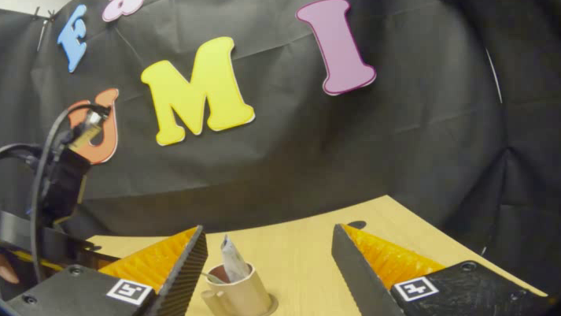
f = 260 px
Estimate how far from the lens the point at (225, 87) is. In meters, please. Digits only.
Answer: 0.698
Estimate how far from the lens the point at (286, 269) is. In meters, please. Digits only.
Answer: 0.461
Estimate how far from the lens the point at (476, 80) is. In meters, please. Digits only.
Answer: 0.499
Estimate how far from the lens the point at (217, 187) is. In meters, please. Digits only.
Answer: 0.738
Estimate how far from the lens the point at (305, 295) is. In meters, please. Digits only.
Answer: 0.361
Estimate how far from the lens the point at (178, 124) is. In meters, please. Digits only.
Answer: 0.736
